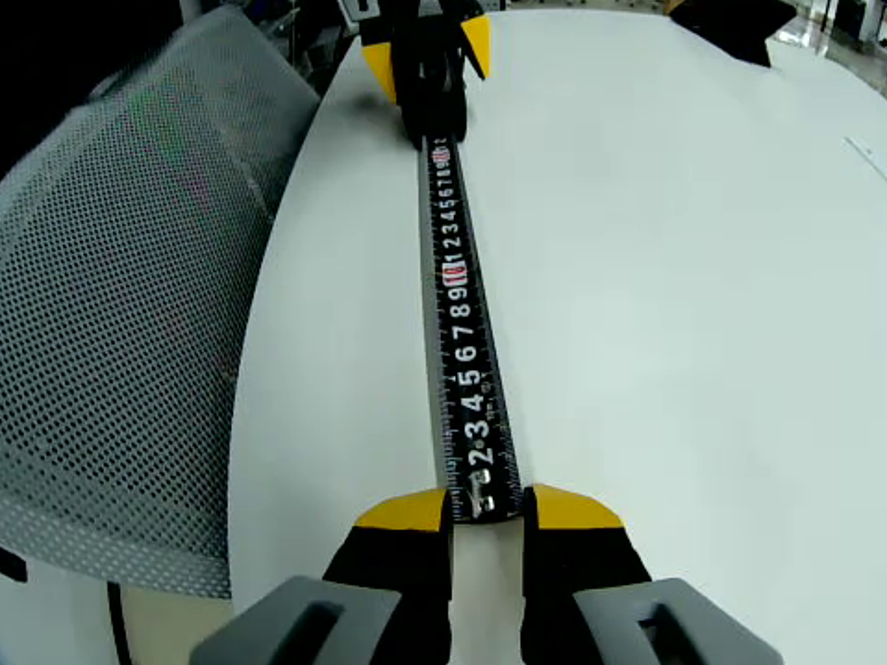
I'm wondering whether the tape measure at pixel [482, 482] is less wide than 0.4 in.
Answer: No.
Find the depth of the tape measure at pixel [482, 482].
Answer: Roughly 11.5 cm.
